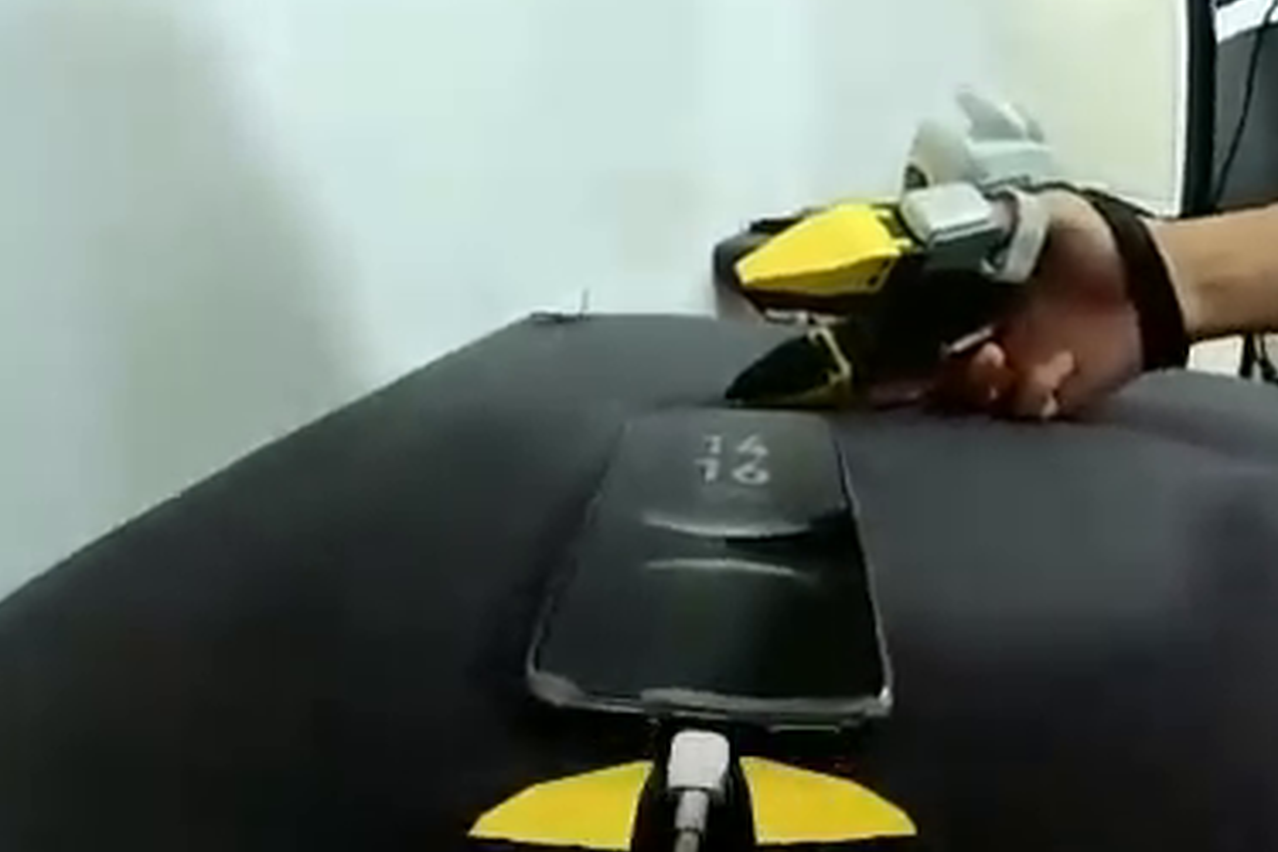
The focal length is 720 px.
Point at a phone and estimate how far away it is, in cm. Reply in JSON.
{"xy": [717, 564], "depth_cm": 18.1}
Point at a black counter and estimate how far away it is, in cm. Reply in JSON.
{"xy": [161, 683], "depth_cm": 13.2}
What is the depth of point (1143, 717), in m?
0.128
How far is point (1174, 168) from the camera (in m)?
1.636
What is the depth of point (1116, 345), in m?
0.270
